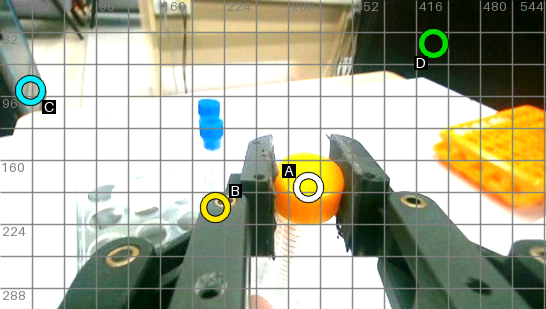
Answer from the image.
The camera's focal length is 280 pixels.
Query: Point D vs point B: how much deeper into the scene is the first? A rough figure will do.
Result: 119 centimeters.
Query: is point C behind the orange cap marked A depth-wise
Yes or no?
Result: Yes.
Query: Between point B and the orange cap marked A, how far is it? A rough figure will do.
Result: 3 centimeters.
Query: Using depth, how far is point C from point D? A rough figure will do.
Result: 193 centimeters.
